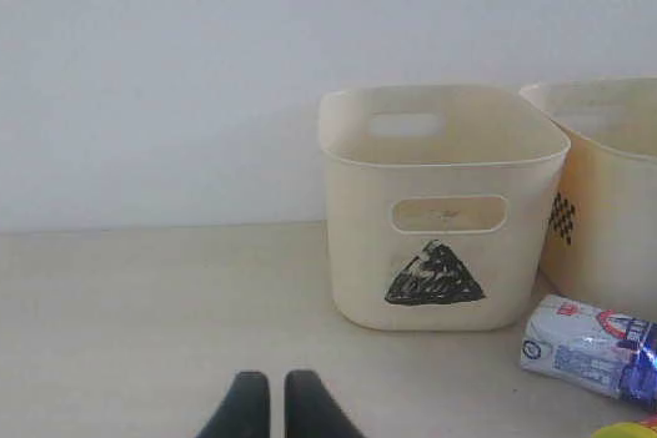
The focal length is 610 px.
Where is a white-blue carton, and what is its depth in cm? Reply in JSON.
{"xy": [593, 352], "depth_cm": 39.3}
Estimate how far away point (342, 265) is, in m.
0.47
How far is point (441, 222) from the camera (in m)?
0.48
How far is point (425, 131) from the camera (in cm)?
62.9
